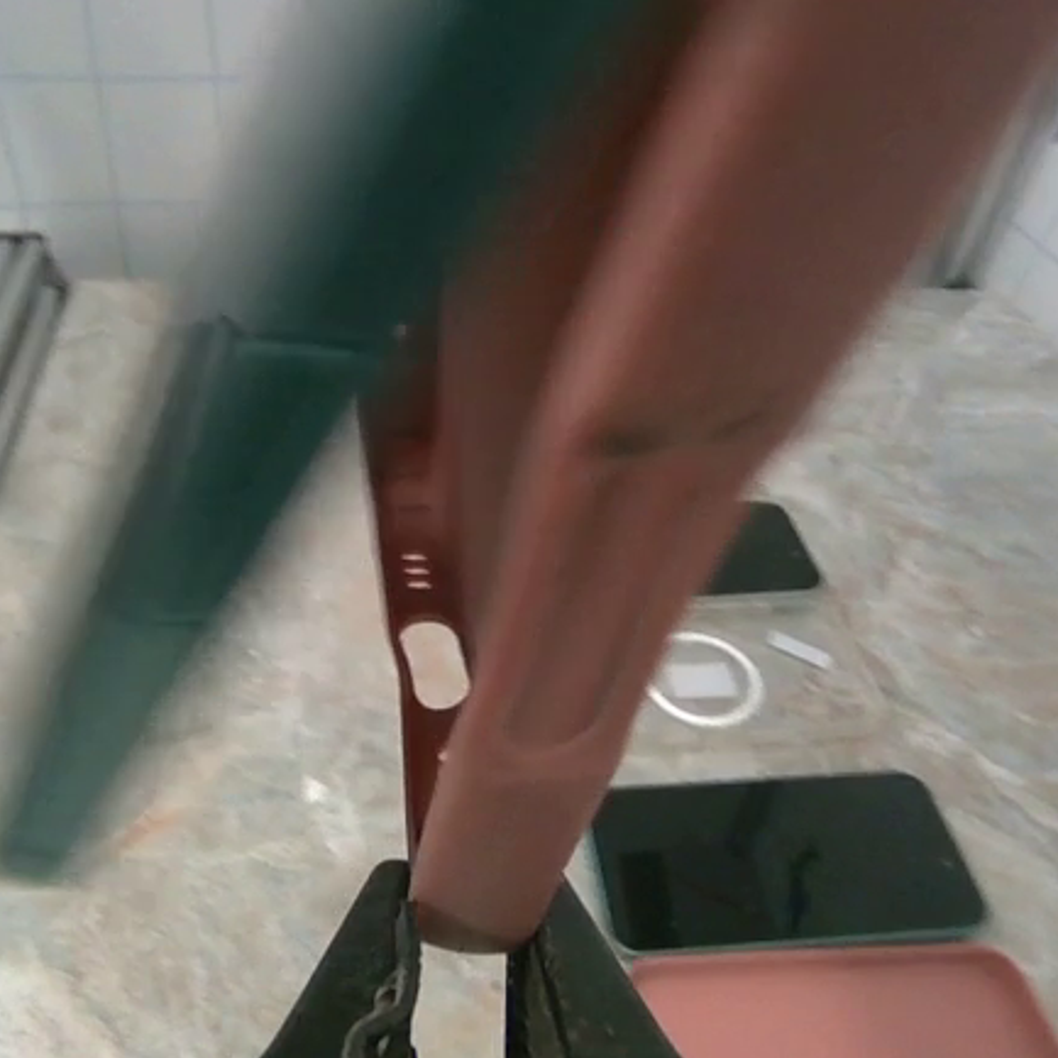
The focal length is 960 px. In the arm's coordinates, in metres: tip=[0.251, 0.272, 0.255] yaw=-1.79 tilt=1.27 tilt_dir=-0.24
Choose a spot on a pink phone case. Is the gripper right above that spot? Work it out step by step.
Pink phone case: at (682, 389)
Going straight down, the gripper lands at: (467, 910)
Gap right in the picture ≈ 0.006 m
Gap up in the picture ≈ -0.004 m
Picture right, in the arm's axes = (cos(yaw), sin(yaw)) = (cos(-1.79), sin(-1.79)) = (-0.217, -0.976)
Picture up, in the arm's axes = (-sin(yaw), cos(yaw)) = (0.976, -0.217)
Move = gap right × picture right + gap up × picture up = 0.006 × (-0.217, -0.976) + (-0.004) × (0.976, -0.217) = (-0.005, -0.005) m
New position = tip + move = (0.251, 0.272) + (-0.005, -0.005) = (0.246, 0.267) m
Distance to move = √((-0.005)² + (-0.005)²) = 0.007 m
Lined up (within 0.02 m)? 0.007 < 0.02, so yes
